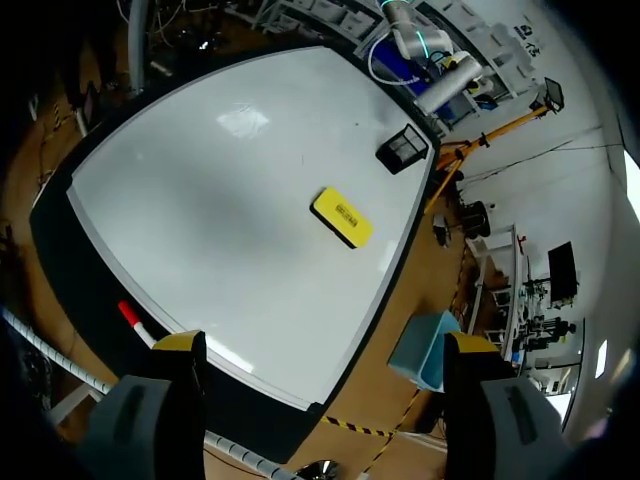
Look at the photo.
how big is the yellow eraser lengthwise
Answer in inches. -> 4.4 inches
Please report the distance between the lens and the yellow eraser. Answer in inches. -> 13.2 inches
